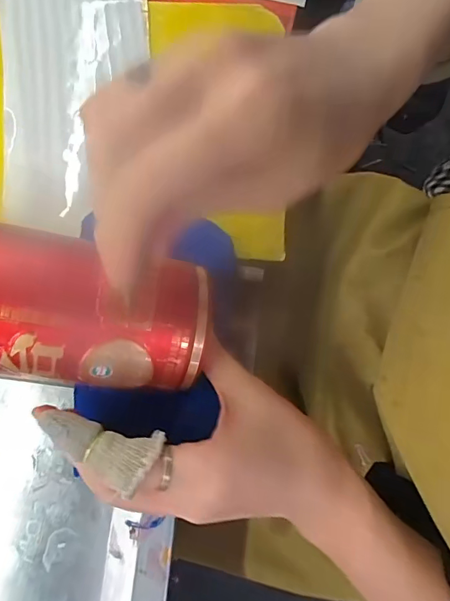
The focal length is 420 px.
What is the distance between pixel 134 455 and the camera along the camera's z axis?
0.200m

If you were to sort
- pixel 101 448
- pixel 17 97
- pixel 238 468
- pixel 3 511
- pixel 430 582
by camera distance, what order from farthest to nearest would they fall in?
pixel 17 97 → pixel 3 511 → pixel 430 582 → pixel 238 468 → pixel 101 448

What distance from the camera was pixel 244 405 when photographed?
24.2 centimetres

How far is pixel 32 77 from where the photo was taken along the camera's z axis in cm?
33.3

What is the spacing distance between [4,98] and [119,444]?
0.311 meters

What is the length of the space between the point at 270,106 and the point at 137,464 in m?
0.162

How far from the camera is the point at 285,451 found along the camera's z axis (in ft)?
0.771

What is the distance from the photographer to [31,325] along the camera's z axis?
196 mm

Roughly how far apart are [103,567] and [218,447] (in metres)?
0.160

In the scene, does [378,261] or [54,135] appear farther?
[378,261]

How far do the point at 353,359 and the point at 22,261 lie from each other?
0.248 meters

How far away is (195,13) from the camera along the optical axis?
0.360 meters

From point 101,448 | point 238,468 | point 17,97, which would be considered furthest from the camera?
point 17,97

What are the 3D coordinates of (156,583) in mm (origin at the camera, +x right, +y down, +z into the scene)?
(-49, 185, 297)

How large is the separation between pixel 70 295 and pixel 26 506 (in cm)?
18.3

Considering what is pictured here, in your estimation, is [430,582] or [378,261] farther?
[378,261]

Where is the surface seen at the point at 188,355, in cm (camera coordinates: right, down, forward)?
(-2.2, 2.9, 23.5)

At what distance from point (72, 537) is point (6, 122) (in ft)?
1.082

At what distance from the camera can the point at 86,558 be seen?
301mm

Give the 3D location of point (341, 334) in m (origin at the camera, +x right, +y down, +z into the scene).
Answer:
(0.089, 0.024, 0.353)

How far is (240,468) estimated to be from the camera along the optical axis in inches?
8.72

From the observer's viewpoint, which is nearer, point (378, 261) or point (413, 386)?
point (413, 386)

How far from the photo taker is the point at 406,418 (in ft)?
0.768
